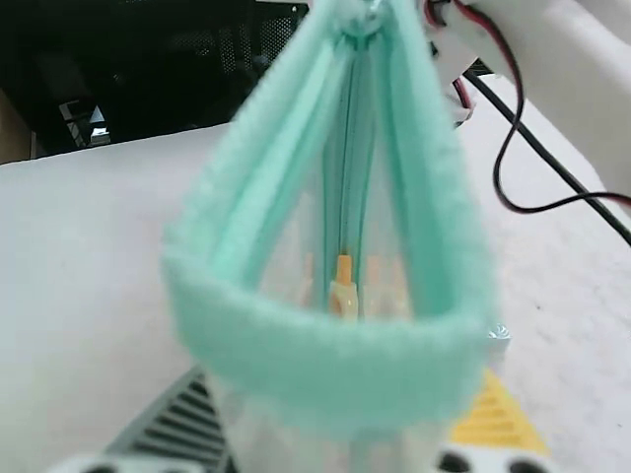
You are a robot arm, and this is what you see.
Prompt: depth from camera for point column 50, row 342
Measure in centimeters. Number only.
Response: 29.5

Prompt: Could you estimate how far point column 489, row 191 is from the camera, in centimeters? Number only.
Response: 38.9

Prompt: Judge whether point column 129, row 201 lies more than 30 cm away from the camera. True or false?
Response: true

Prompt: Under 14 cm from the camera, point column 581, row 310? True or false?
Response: false

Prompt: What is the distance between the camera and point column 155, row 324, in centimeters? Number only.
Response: 29.9

